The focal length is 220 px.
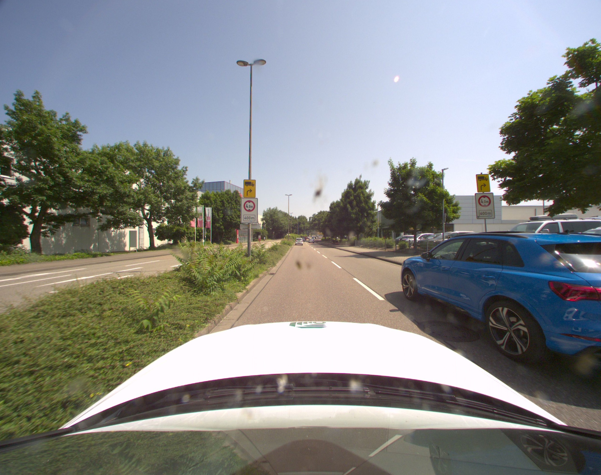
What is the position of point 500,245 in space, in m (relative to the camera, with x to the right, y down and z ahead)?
(2.73, 0.13, 3.14)

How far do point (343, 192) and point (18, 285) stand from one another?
145ft

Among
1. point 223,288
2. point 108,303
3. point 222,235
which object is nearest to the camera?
point 108,303

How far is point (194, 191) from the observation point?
29939 mm

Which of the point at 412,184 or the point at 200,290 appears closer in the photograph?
the point at 200,290

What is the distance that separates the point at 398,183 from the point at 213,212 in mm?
37547

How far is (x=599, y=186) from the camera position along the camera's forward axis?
637 centimetres

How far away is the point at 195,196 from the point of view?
99.5ft

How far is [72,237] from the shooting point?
2878 cm

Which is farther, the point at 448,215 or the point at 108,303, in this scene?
the point at 448,215

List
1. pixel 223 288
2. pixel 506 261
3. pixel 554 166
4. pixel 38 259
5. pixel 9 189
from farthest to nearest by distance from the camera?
1. pixel 9 189
2. pixel 38 259
3. pixel 554 166
4. pixel 223 288
5. pixel 506 261

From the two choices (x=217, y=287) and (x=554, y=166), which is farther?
(x=554, y=166)

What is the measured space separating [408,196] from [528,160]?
10.2m

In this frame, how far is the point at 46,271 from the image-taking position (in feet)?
39.9

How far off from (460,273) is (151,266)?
607 inches

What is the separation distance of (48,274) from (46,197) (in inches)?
318

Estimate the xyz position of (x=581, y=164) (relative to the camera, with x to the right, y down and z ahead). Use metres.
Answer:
(8.06, -2.07, 6.55)

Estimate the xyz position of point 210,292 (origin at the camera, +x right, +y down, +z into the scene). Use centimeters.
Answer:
(-189, 112, 451)

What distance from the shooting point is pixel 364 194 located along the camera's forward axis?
37924 mm

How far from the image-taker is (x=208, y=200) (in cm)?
4577

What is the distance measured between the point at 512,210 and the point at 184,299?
180ft

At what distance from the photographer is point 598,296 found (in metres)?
2.00

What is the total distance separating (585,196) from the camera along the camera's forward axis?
272 inches
